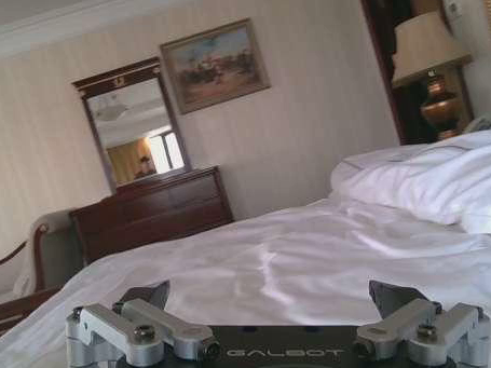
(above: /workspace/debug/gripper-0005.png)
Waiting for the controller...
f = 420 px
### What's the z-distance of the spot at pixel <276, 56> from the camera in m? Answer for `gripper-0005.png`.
3.55 meters.

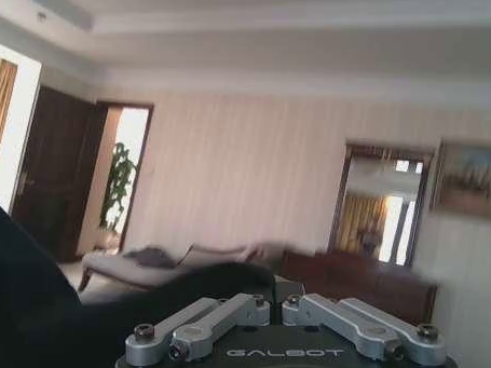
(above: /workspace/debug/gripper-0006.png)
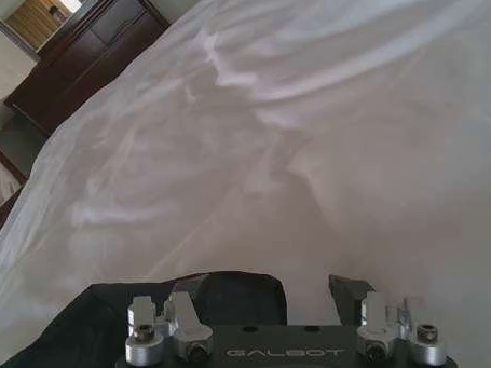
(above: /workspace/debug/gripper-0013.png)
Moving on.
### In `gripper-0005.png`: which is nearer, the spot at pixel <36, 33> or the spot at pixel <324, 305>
The spot at pixel <324, 305>.

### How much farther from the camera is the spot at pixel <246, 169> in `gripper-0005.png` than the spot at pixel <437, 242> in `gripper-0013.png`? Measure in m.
3.38 meters.

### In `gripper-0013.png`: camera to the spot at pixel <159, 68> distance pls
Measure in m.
0.90 meters.

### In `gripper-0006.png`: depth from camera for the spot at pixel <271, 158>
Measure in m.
4.05 meters.

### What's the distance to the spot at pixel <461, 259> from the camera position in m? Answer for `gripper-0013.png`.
0.18 meters.

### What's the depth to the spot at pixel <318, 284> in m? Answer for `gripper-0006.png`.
3.19 meters.

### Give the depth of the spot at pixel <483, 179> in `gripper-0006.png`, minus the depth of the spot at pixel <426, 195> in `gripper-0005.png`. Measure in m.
2.38 meters.

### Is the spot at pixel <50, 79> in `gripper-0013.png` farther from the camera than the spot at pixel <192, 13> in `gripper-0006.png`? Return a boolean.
False

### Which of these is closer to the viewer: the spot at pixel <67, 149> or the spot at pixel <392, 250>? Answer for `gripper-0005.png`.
The spot at pixel <392, 250>.

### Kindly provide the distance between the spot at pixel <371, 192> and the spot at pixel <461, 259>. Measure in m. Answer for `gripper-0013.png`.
0.07 meters.

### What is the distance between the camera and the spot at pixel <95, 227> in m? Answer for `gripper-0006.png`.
5.28 meters.

